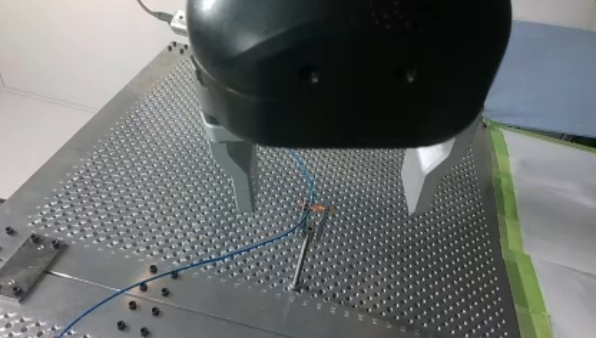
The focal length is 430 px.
As for pixel (58, 56) and pixel (112, 285), the farther away is pixel (58, 56).
Pixel (148, 186) is at a depth of 72.9 centimeters.
Measured from the camera, pixel (549, 142) is 106.8 centimeters away.
From pixel (112, 285) to pixel (515, 122) it is 99.2 centimeters.
The straight-line distance between pixel (549, 142) and pixel (222, 290) is 88.9 centimeters.
Between pixel (515, 122) and pixel (5, 257), the more distant from the lens is pixel (515, 122).
From the lens, pixel (222, 290) is about 60.0 centimeters away.
